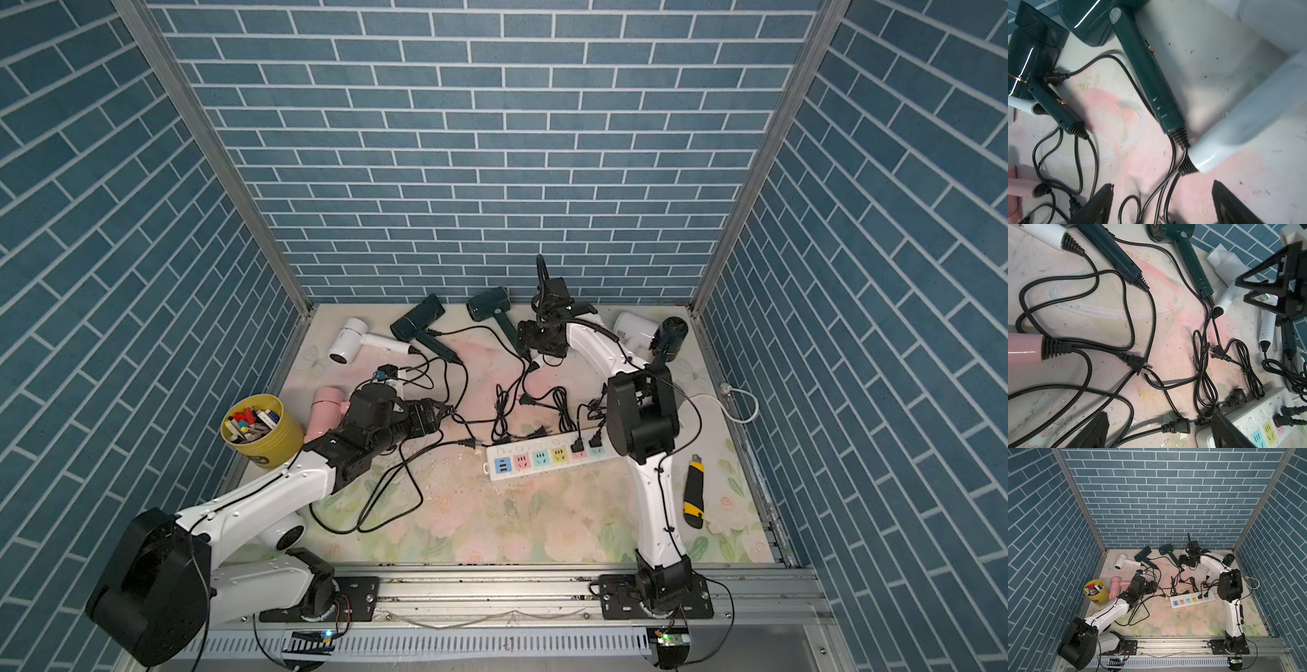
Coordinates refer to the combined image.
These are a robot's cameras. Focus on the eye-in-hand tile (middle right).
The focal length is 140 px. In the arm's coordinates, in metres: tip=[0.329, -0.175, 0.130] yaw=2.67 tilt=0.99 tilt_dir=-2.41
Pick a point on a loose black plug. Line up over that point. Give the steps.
Loose black plug: at (1177, 426)
Where the gripper would land: (1121, 407)
Offset right in the picture: about 0.078 m
Offset up in the picture: about -0.024 m
Picture right, in the arm's axes = (cos(yaw), sin(yaw)) = (cos(2.67), sin(2.67)) = (-0.891, 0.454)
Picture up, in the arm's axes = (-sin(yaw), cos(yaw)) = (-0.454, -0.891)
Move = offset right * picture right + offset up * picture up = 0.078 * (-0.891, 0.454) + (-0.024) * (-0.454, -0.891) = (-0.059, 0.057) m
Target = tip + move = (0.329, -0.175) + (-0.059, 0.057) = (0.270, -0.118) m
Distance to move = sqrt((-0.059)^2 + 0.057^2) = 0.082 m
Lined up before moving (within 0.02 m)? 0.082 >= 0.02, so no
